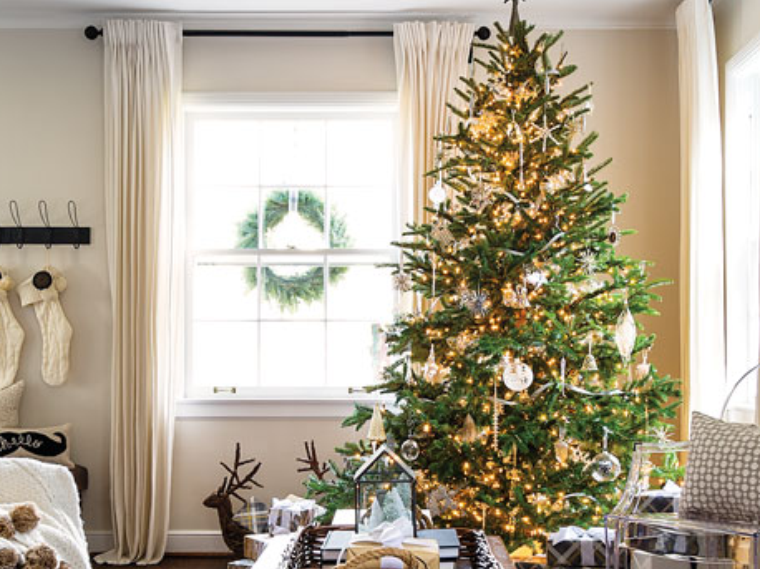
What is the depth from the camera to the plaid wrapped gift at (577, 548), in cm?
420.7
